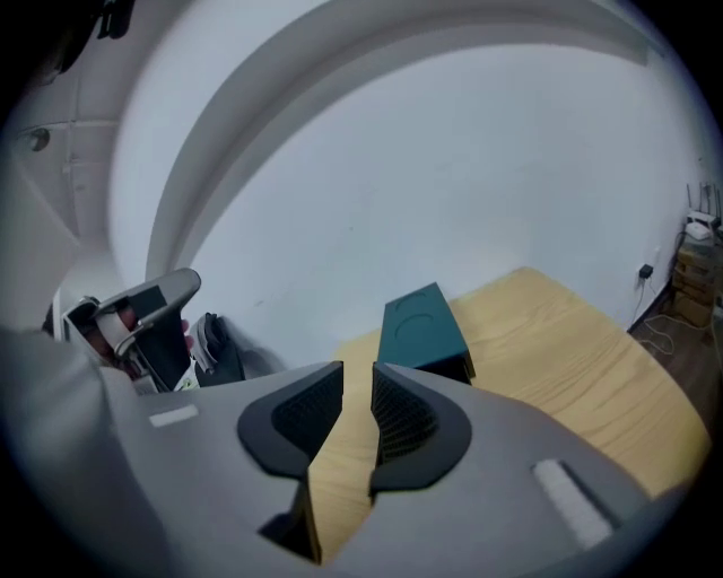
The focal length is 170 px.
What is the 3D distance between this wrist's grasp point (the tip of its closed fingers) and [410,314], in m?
0.278

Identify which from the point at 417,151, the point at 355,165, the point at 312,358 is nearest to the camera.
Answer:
the point at 417,151

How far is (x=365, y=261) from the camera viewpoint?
1.462 feet

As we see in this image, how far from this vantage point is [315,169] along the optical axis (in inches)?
15.21

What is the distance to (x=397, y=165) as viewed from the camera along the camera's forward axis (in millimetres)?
347

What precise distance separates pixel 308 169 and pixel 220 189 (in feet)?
1.230

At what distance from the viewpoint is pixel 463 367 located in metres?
0.215

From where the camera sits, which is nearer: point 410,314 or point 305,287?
point 410,314

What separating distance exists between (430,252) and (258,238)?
20.49 inches

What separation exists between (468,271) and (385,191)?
0.947 feet

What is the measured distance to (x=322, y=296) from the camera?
512 mm

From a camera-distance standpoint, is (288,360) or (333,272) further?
(288,360)

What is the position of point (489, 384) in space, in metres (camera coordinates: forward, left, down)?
(0.204, -0.197, 0.153)

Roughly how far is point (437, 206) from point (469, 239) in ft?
0.375

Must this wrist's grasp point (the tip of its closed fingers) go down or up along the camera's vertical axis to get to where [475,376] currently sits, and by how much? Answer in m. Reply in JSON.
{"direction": "down", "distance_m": 0.095}

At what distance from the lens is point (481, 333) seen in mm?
293

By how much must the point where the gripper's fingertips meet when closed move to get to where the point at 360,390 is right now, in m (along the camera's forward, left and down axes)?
(0.228, -0.005, 0.173)

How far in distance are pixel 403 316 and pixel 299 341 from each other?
16.91 inches

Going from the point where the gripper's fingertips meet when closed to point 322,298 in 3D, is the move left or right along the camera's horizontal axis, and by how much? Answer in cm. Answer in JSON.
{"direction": "left", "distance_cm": 11.3}

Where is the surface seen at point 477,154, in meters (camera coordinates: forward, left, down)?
(0.294, -0.271, -0.309)

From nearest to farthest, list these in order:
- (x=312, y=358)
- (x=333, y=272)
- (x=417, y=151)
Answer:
(x=417, y=151), (x=333, y=272), (x=312, y=358)

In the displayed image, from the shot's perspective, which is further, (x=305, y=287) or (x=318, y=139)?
(x=305, y=287)

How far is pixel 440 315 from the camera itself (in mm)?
303

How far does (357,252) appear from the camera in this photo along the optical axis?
17.37 inches

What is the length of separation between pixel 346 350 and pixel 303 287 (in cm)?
23.8

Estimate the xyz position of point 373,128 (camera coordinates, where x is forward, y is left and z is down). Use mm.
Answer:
(323, -28, -379)

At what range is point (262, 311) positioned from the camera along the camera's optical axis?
23.52 inches
